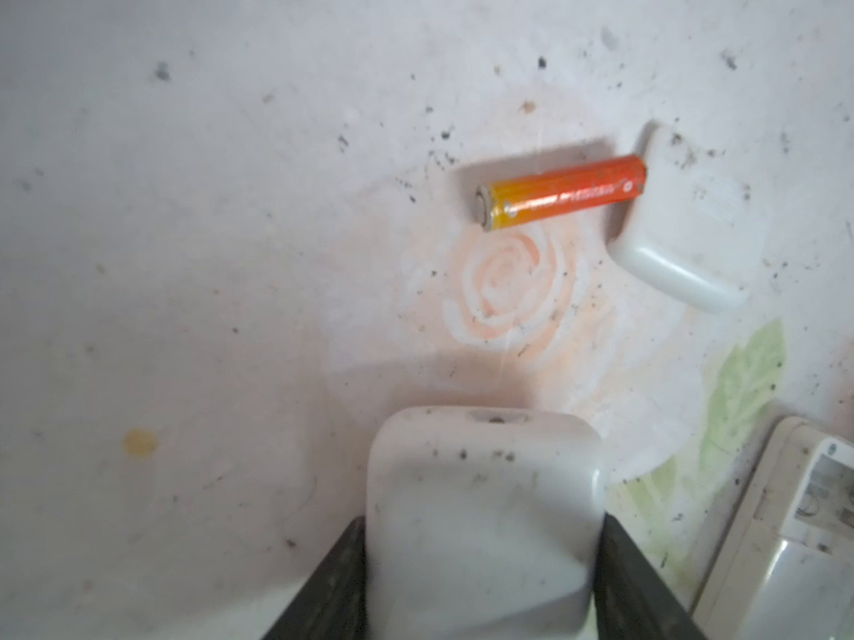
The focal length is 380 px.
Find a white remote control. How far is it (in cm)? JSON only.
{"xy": [484, 462], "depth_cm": 7.8}
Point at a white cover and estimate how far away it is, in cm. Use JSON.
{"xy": [682, 235], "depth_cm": 10.3}
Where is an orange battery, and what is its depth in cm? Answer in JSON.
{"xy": [563, 192], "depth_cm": 8.8}
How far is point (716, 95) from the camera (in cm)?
10.8
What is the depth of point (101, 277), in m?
0.074
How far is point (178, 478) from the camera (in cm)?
8.3
